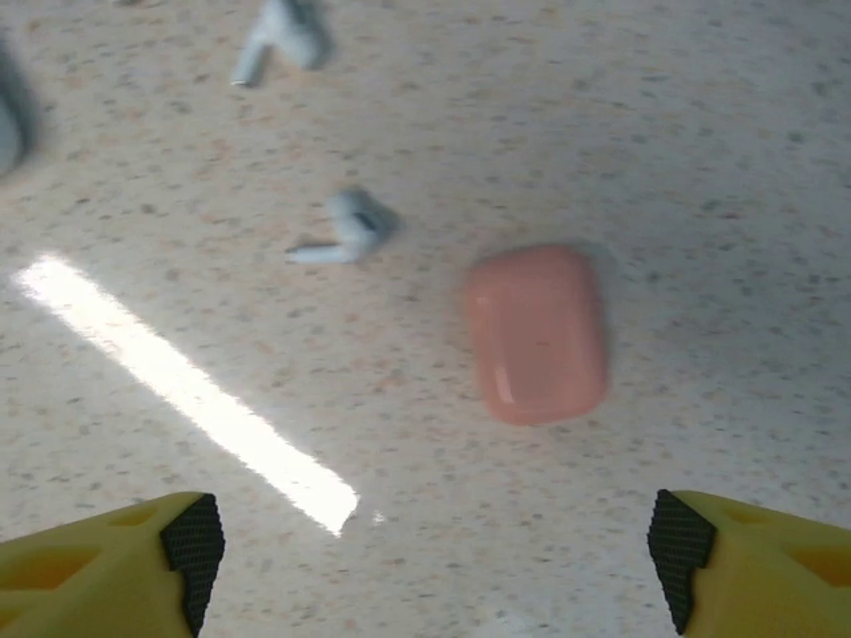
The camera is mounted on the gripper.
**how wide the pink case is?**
Side to side, the width of the pink case is about 4.4 centimetres.

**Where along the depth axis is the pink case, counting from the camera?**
The camera is separated from the pink case by 16.9 centimetres.

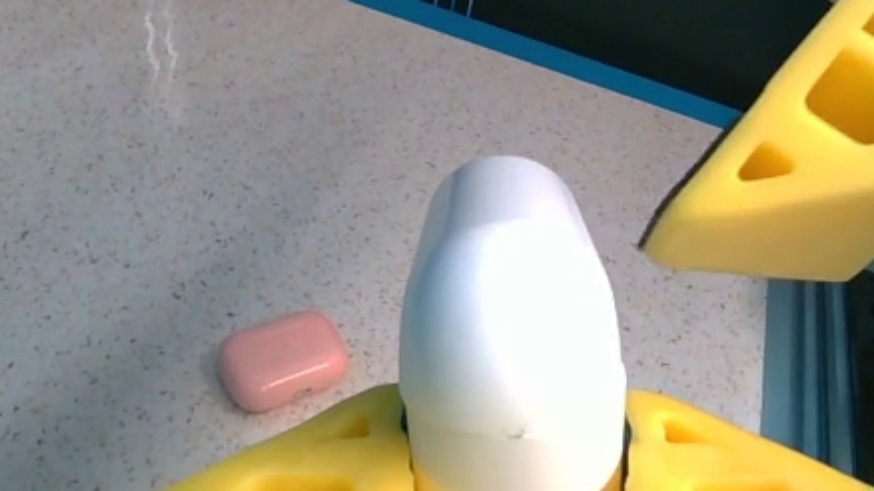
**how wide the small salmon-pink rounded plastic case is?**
Side to side, the width of the small salmon-pink rounded plastic case is about 4.1 centimetres.

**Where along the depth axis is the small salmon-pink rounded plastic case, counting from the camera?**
The camera is separated from the small salmon-pink rounded plastic case by 37.2 centimetres.

